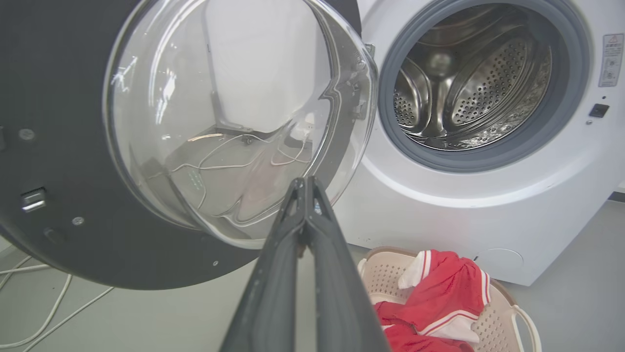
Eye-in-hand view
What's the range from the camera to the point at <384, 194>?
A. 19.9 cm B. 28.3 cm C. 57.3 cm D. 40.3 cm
C
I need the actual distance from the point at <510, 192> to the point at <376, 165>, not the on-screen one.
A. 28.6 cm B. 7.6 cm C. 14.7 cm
A
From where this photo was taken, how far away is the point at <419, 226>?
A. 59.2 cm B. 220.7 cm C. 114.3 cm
A
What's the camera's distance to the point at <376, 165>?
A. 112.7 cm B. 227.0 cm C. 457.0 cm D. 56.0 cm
D
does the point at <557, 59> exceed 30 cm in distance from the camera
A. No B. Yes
B
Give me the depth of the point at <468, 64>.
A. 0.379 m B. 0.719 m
B
